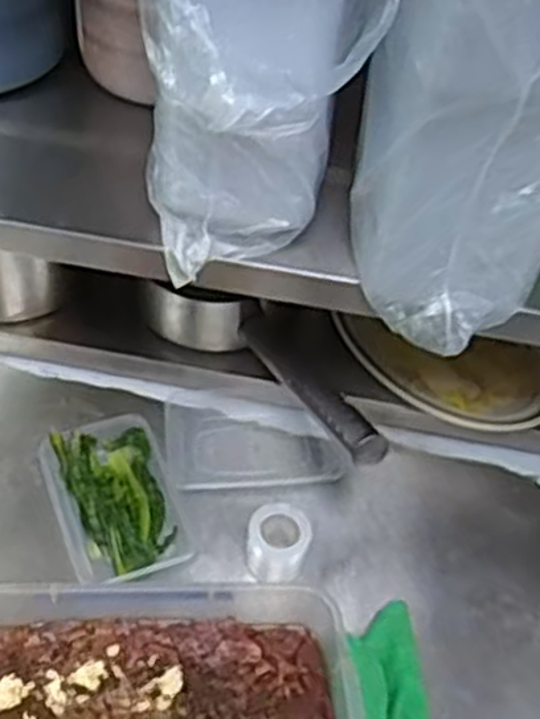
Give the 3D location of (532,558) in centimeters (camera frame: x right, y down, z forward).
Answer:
(23.0, 17.7, 84.5)

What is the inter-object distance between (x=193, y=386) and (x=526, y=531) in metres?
0.34

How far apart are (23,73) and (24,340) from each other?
0.29 metres

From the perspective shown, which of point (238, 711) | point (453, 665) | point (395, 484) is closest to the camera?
point (238, 711)

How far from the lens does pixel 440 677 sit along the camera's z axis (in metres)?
0.75

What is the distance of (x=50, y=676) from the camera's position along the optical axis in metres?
0.65

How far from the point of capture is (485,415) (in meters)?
0.88

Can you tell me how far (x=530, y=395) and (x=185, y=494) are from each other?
1.093ft

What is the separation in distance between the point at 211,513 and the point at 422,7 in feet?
1.57

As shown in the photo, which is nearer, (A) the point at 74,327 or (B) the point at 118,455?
(B) the point at 118,455

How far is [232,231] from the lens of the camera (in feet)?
2.06

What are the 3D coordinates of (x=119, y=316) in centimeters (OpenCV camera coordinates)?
(-15.5, -4.4, 91.6)

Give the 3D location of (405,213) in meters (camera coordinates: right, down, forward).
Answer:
(0.081, -0.090, 0.573)

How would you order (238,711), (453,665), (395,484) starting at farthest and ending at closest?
(395,484)
(453,665)
(238,711)

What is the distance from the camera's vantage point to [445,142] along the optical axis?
1.730ft

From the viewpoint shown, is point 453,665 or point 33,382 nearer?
point 453,665

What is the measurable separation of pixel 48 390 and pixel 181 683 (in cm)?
35.3

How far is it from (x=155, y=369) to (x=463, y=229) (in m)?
0.43

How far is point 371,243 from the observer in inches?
23.97

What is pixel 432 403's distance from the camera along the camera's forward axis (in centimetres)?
85.9

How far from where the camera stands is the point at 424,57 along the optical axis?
19.47 inches

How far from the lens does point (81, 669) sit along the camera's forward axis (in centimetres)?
65.5
